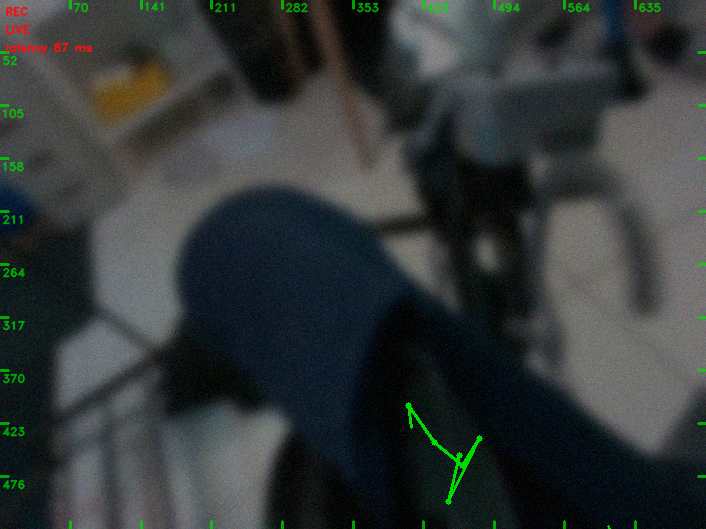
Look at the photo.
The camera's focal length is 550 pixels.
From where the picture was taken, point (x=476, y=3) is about 0.276 metres away.
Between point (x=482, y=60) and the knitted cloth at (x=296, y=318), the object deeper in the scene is point (x=482, y=60).
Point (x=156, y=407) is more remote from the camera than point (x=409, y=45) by 0.935 metres.
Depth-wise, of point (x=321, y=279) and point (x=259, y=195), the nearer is point (x=321, y=279).
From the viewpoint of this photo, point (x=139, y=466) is 1.148 metres away.
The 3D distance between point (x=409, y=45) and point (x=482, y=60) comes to 0.042 metres.
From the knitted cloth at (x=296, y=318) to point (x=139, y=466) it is 1.233 metres.
